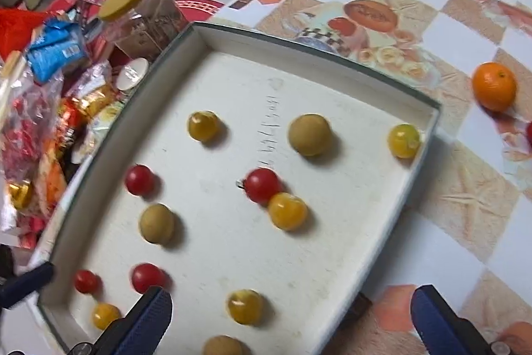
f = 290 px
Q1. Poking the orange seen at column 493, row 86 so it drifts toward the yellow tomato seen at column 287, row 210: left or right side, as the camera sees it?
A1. Right

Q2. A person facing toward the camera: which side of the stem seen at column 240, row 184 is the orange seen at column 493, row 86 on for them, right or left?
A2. Left

